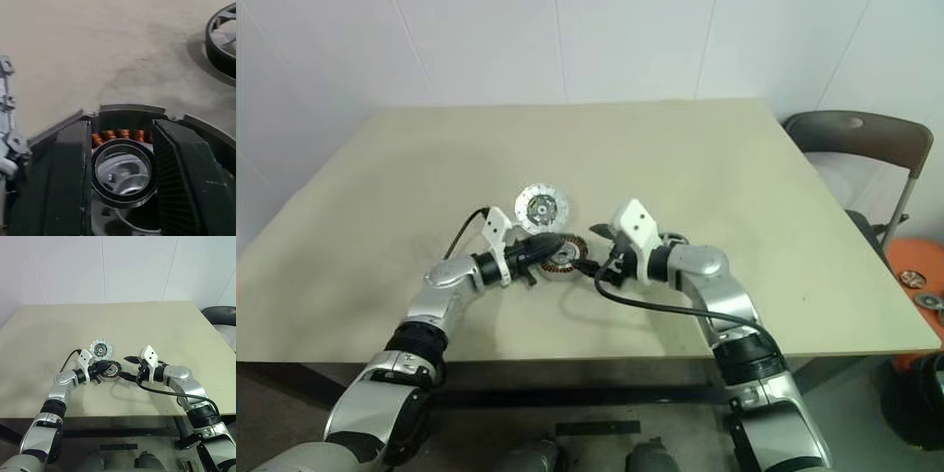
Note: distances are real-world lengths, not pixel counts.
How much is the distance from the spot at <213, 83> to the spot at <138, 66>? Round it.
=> 2 inches
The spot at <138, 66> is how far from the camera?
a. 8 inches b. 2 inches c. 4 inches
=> a
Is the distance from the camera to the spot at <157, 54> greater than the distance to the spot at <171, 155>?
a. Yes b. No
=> a
